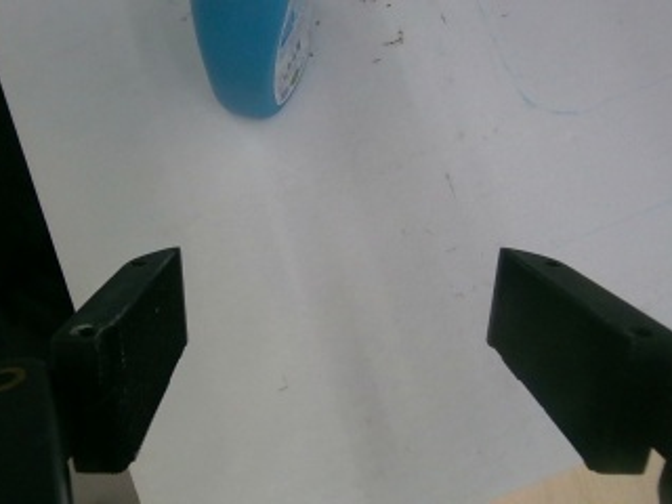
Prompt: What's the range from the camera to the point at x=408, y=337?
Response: About 11 inches.

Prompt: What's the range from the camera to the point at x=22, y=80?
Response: About 10 inches.

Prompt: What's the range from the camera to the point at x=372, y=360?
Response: About 11 inches.

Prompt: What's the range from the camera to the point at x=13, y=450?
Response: About 2 inches.

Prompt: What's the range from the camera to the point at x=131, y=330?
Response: About 3 inches.

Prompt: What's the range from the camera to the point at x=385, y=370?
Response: About 11 inches.

